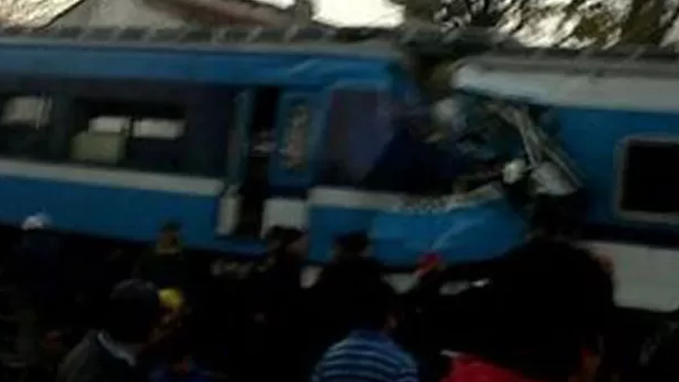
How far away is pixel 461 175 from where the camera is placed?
1482 cm

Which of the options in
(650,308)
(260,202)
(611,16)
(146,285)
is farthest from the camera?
(611,16)

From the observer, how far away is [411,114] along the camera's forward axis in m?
15.5

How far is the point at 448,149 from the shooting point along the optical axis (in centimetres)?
1502

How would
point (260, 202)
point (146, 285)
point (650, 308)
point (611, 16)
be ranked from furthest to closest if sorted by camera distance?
point (611, 16), point (260, 202), point (650, 308), point (146, 285)

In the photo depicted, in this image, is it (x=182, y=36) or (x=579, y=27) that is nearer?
(x=182, y=36)

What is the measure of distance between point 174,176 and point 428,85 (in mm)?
2790

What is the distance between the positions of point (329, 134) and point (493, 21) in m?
18.8

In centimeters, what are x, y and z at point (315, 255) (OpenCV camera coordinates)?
(-22, 59, 1540)

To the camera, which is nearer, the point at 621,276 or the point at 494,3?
the point at 621,276

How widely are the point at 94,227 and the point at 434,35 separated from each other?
416 centimetres

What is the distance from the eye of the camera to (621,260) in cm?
1375

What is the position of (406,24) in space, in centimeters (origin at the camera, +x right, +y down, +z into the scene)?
(69, -172, 1751)

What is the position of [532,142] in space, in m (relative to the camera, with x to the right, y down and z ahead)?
(1.60, -0.40, 14.05)

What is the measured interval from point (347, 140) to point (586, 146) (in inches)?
94.0

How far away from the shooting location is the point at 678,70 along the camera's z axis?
13.8 meters

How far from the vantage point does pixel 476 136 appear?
48.4 ft

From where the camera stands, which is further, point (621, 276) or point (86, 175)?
point (86, 175)

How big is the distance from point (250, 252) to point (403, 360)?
929 cm

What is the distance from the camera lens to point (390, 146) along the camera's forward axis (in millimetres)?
15342

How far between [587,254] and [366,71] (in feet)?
39.0

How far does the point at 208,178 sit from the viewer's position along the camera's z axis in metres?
16.5

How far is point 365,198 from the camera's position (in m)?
15.2
